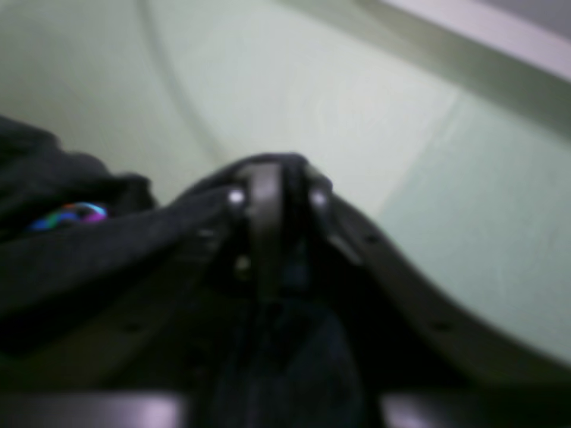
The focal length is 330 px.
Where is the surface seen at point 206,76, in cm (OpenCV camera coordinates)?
(-8.3, -14.4, 34.3)

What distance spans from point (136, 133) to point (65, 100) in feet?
0.29

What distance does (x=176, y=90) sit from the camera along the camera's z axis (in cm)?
33.5

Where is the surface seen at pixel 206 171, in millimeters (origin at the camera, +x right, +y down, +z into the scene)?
(-72, -38, 296)

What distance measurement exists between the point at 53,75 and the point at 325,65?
286 millimetres

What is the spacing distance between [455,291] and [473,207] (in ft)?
0.26

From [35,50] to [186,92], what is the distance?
0.18 metres

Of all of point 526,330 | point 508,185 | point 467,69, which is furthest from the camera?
point 467,69

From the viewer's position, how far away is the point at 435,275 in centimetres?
25.3

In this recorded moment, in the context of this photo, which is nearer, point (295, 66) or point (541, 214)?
point (541, 214)

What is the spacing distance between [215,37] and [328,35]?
0.13 meters

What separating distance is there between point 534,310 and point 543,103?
0.22 meters

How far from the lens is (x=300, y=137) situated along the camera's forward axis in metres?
0.31

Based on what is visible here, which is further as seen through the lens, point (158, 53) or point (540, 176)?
point (158, 53)

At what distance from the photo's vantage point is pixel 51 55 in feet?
1.16

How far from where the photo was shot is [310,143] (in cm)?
30.8

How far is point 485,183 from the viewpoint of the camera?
0.29 m

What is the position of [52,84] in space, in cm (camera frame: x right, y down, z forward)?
(-24.0, -13.3, 33.7)

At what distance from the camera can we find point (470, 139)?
309 mm

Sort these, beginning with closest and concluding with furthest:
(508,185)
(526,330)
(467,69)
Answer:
(526,330)
(508,185)
(467,69)

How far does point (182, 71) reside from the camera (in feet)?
1.14

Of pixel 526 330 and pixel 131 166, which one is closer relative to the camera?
pixel 526 330

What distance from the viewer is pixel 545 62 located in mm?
348
